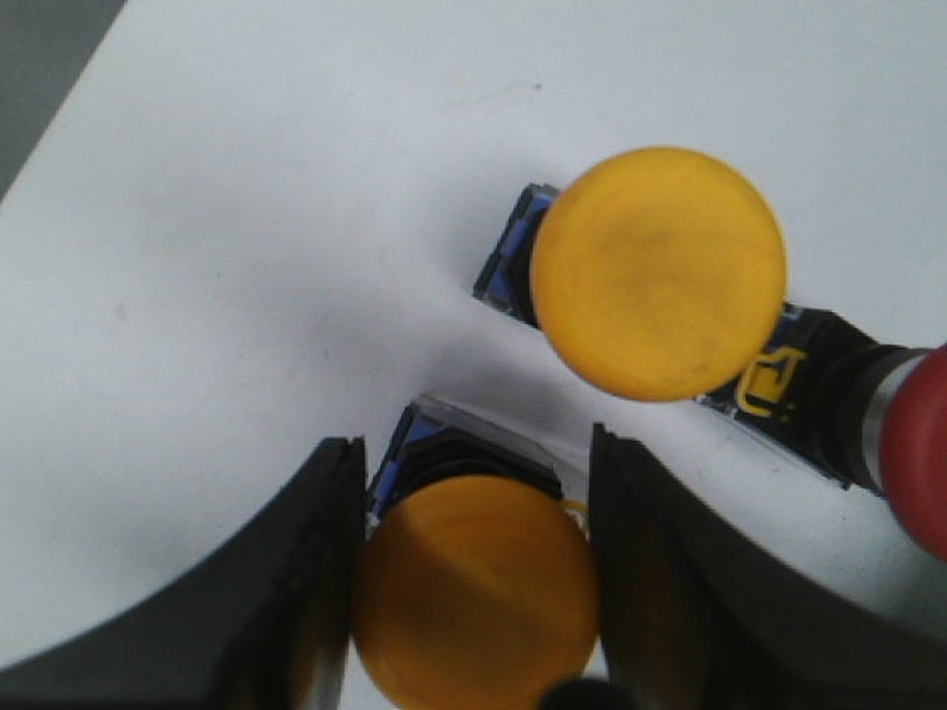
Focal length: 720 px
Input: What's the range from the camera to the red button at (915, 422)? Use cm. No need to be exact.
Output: around 11cm
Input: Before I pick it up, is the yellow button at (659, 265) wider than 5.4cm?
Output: no
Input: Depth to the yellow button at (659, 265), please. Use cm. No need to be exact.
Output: around 11cm
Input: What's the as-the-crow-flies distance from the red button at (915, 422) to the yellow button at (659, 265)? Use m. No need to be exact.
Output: around 0.05m
